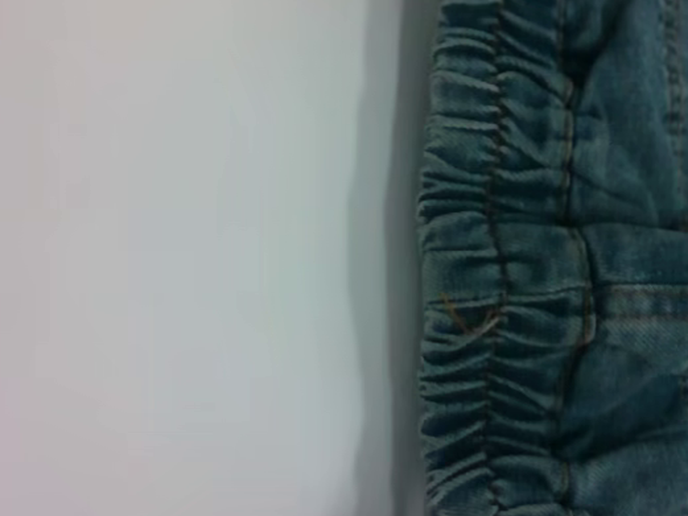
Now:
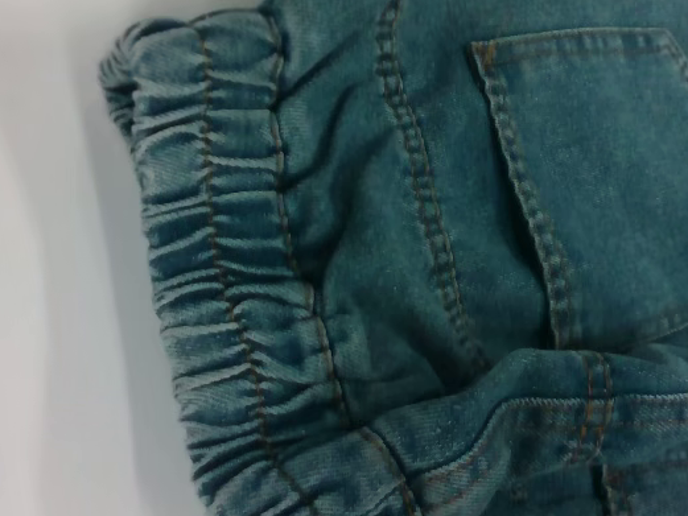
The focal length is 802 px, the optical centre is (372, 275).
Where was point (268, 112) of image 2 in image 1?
out of view
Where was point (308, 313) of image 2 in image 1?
[562, 104]
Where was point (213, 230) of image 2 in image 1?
[501, 0]
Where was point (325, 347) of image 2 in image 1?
[568, 138]
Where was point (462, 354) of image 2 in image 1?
[676, 200]
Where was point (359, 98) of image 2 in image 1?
out of view
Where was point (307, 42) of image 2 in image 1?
out of view
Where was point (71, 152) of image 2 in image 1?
out of view
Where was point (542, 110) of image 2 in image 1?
out of view
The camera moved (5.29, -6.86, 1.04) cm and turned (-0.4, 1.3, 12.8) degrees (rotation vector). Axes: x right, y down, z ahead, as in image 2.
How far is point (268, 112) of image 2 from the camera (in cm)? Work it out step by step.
Match in image 1: out of view, so can't triangulate
Depth by eye ~ 21.6 cm
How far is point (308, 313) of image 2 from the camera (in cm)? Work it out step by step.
Match in image 1: (562, 104)
Lens distortion: small
Without the rotation = (562, 104) rotated by (0.4, -1.3, -12.8) degrees = (500, 63)
Disparity in y = 63 - 313 = -250 px
Pixels from centre = 63 - 275 = -212 px
Depth = (focal length * move down - pixels from centre * move ahead) / disparity = (802 * (-6.86) - (-212) * 1.04) / (-250) = (-5501.72 - (-220.48)) / (-250) = -5281.24 / (-250) = 21.1 cm
